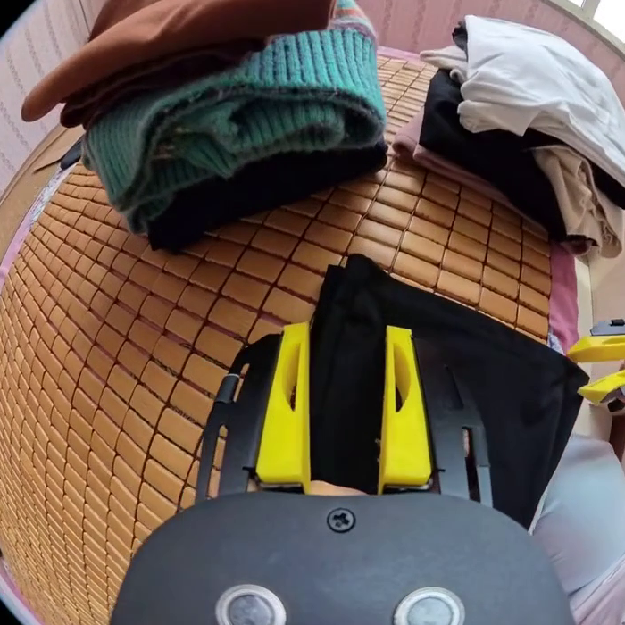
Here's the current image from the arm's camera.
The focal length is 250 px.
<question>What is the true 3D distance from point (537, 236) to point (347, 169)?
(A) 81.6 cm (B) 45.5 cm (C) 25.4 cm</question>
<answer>(C) 25.4 cm</answer>
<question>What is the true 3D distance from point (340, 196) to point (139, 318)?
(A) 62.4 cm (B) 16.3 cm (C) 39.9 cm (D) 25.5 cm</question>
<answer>(D) 25.5 cm</answer>
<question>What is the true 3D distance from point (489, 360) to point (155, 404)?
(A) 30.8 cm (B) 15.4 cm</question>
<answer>(A) 30.8 cm</answer>
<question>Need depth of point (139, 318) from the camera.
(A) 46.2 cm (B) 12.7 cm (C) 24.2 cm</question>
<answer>(C) 24.2 cm</answer>
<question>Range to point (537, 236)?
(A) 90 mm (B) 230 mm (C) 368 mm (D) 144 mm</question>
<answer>(B) 230 mm</answer>
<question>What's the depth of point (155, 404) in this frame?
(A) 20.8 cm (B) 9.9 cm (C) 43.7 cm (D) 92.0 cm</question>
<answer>(A) 20.8 cm</answer>
